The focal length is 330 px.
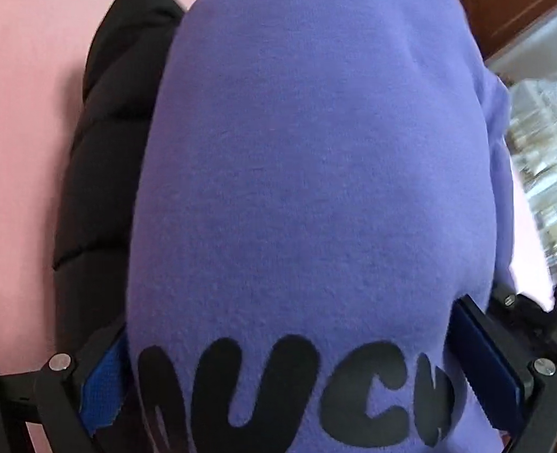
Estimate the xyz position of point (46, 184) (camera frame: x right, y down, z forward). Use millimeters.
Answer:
(-186, -29, 211)

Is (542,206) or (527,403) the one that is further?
(542,206)

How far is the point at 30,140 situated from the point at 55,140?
0.079 feet

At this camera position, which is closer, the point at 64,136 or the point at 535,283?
the point at 64,136

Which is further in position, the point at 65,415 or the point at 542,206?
the point at 542,206

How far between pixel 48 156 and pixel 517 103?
1.937 m

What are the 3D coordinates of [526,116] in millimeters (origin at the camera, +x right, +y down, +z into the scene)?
(1279, -547, 1262)

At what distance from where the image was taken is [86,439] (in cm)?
4.8

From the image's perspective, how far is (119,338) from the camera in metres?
0.088

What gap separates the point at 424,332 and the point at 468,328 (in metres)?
0.024

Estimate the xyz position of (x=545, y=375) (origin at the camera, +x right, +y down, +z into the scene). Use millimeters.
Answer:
(66, 40, 56)

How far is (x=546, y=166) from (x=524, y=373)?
5.222ft

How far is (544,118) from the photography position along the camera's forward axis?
3.884 ft

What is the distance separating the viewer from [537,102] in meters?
1.236

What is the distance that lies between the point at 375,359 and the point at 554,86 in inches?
80.40

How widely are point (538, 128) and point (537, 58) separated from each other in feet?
3.542

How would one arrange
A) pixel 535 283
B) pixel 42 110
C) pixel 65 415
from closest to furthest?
pixel 65 415
pixel 42 110
pixel 535 283

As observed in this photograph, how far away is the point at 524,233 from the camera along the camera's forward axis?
0.774m

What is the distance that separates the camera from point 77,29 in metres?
0.264

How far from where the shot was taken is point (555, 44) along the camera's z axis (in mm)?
1486

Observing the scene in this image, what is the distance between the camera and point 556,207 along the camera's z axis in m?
1.045

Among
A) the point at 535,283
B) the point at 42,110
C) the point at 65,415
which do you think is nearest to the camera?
the point at 65,415

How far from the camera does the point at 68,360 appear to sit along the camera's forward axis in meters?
0.073
